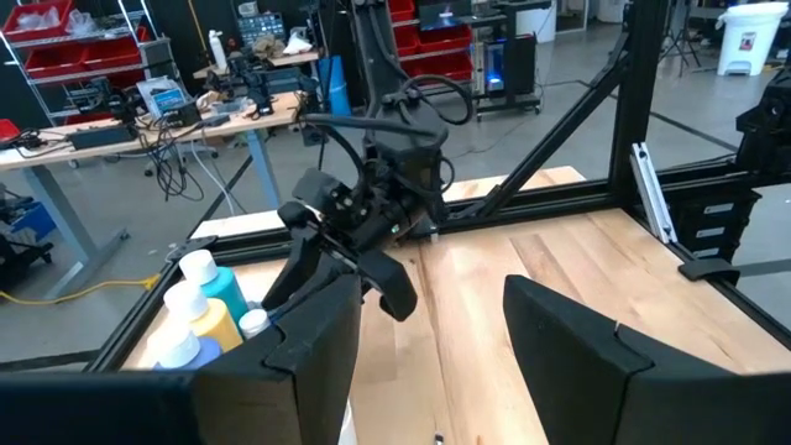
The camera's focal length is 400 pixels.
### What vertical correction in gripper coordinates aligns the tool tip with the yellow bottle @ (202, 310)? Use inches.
4.7 in down.

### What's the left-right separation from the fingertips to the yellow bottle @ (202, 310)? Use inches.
6.7 in left.

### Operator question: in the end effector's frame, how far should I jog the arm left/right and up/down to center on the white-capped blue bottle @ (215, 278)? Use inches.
7.1 in left / 4.5 in down.

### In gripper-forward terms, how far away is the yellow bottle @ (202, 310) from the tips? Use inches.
7.3 in forward.

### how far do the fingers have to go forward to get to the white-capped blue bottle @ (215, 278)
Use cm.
23.2 cm forward.

